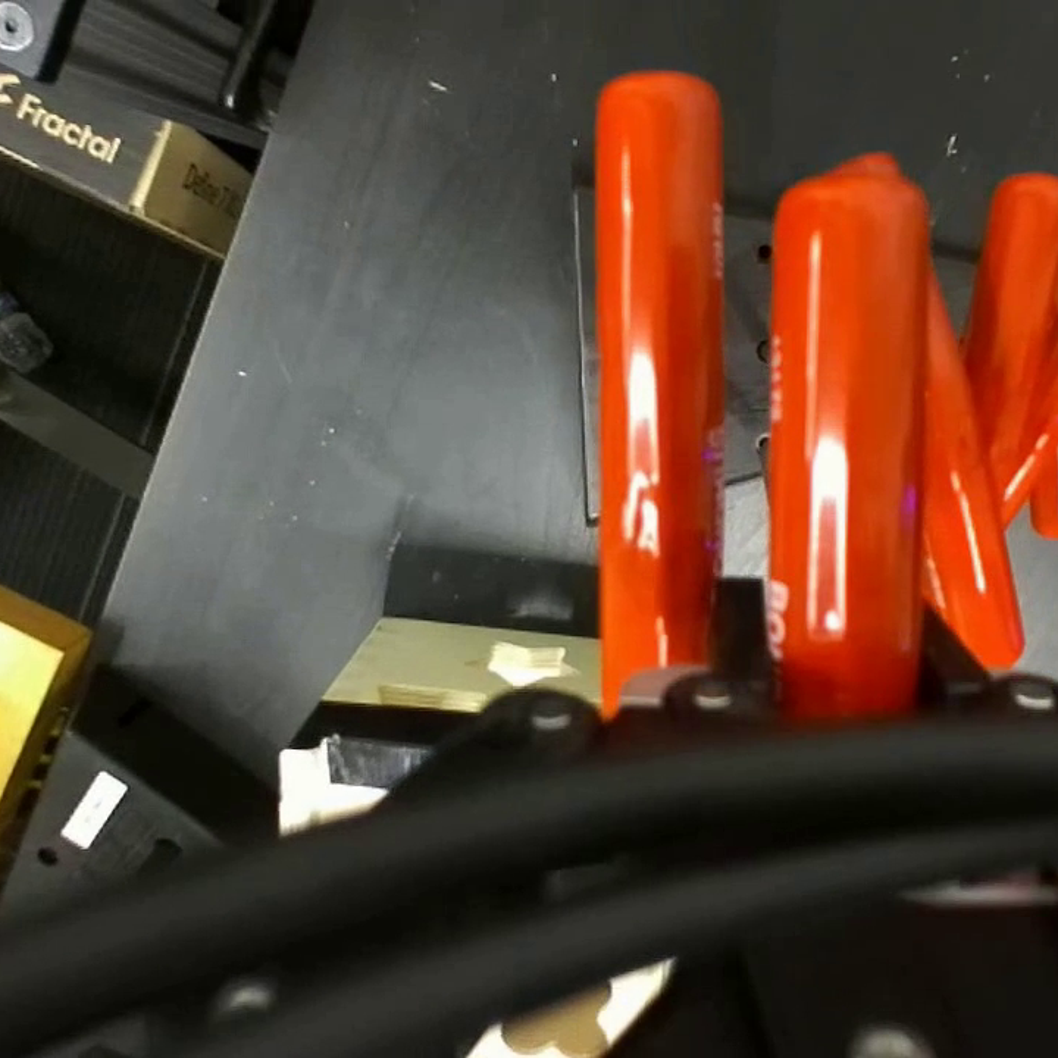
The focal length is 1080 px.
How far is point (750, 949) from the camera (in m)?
0.086
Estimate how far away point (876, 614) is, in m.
0.131
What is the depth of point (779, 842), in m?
0.093
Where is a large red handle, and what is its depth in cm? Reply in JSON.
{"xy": [656, 130], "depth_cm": 15.8}
